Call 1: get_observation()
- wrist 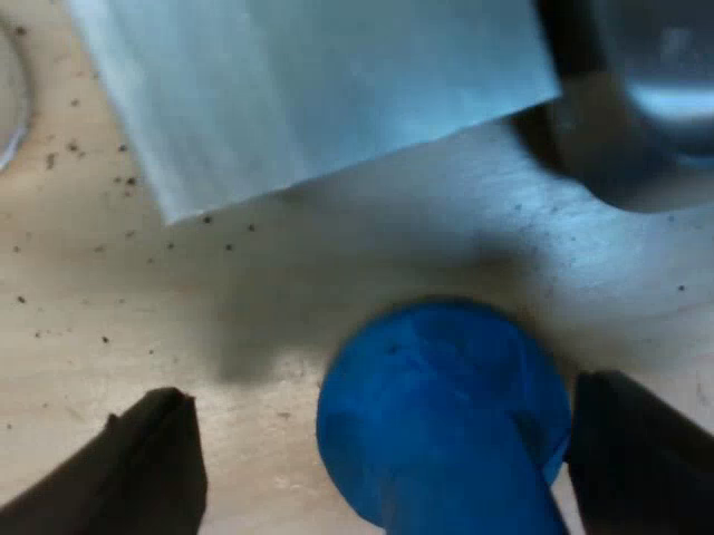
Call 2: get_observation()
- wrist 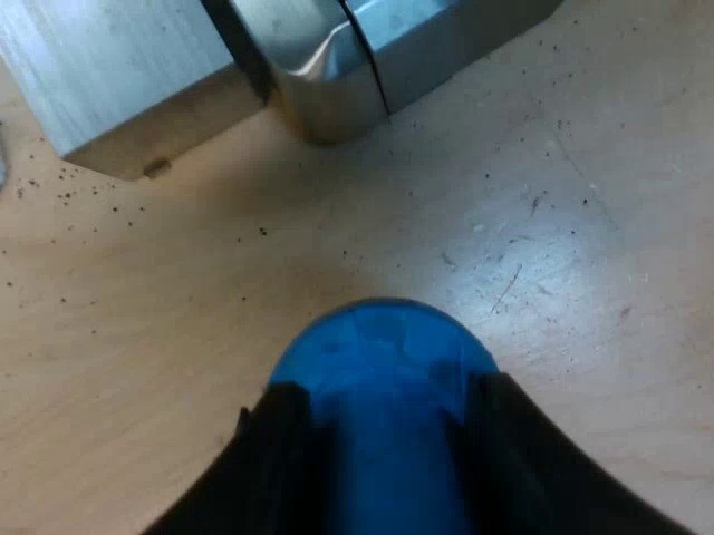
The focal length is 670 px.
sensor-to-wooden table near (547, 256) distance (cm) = 22.3
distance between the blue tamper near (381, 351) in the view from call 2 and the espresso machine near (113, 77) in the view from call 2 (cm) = 10.8
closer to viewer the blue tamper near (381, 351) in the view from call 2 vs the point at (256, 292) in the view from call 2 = blue tamper near (381, 351) in the view from call 2
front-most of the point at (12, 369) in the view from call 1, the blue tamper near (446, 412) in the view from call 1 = blue tamper near (446, 412) in the view from call 1
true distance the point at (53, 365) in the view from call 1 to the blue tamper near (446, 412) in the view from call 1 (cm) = 8.5
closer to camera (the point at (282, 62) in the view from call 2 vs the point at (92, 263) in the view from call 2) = point at (282, 62) in the view from call 2
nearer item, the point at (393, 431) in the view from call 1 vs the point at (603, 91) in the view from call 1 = point at (603, 91) in the view from call 1
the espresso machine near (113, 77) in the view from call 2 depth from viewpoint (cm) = 17.4
